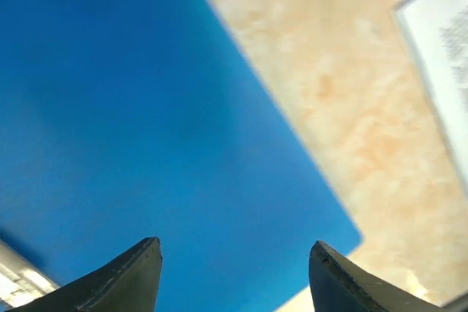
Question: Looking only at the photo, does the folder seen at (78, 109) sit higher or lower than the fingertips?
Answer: In the photo, the folder seen at (78, 109) appears higher than the fingertips.

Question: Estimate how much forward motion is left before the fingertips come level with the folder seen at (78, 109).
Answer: 11 centimeters along the approach axis.

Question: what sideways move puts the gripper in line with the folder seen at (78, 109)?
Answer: Probably 10 centimeters left.

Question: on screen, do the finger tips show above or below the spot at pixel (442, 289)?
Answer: In the 2D image, the finger tips are above the spot at pixel (442, 289).

